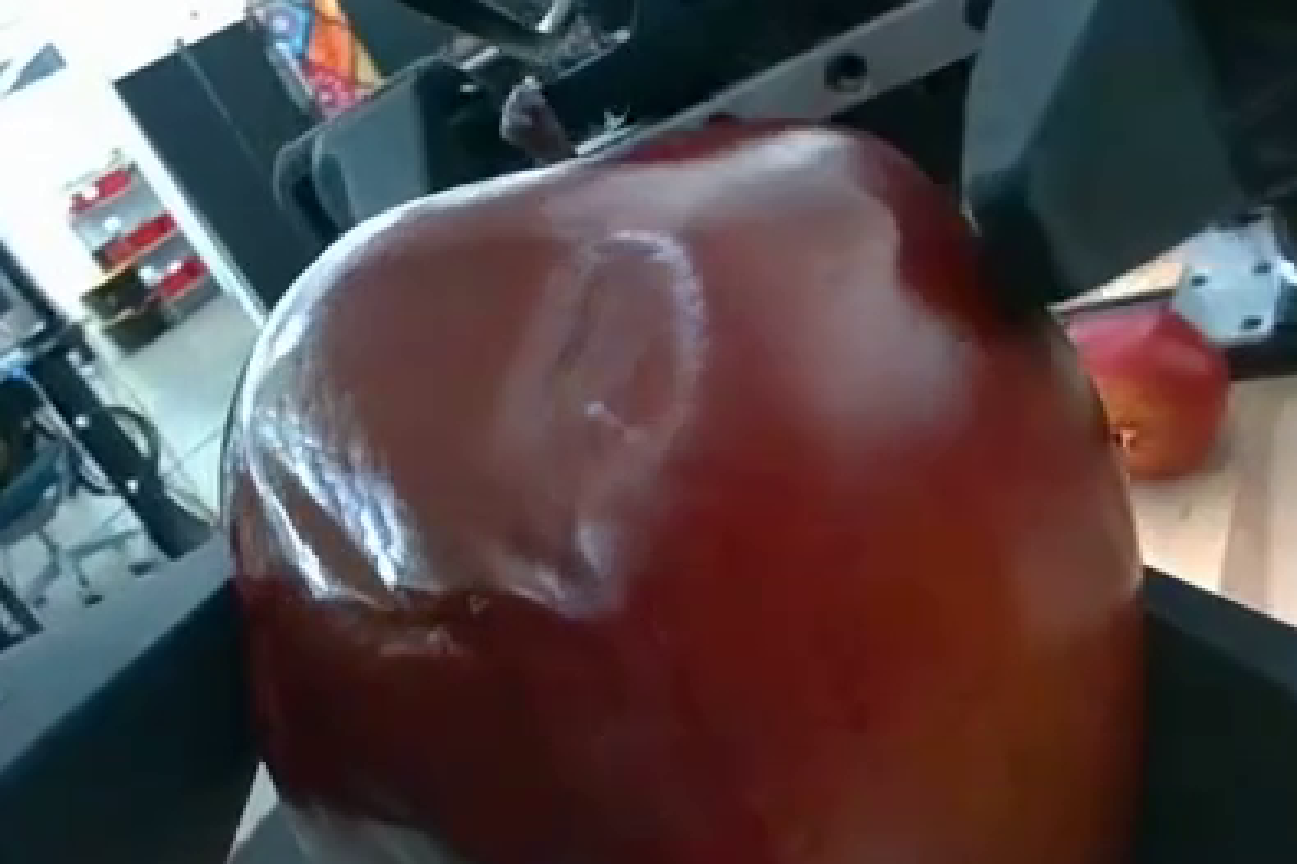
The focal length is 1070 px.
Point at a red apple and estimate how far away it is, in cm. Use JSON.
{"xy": [687, 533], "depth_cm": 6.6}
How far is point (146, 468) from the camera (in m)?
3.491
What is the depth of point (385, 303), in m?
0.077
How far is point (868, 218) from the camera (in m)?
0.075
